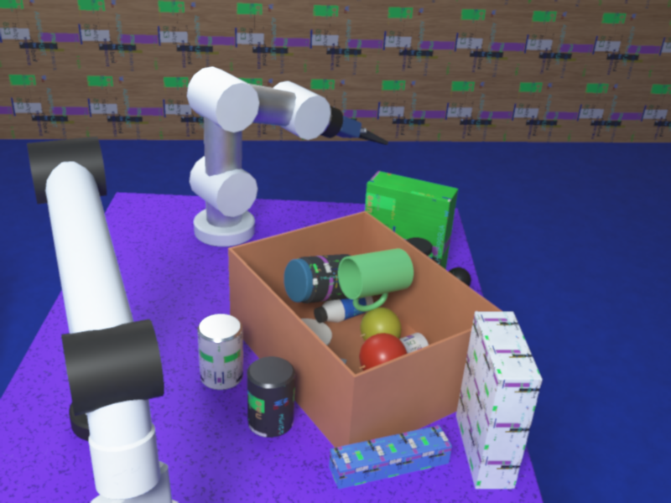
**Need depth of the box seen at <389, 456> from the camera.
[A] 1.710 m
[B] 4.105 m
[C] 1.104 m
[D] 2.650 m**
C

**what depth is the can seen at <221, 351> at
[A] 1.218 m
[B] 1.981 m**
A

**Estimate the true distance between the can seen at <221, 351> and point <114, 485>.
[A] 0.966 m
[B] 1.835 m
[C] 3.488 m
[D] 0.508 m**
D

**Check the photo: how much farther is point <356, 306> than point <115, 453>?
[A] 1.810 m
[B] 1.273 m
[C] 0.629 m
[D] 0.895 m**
C

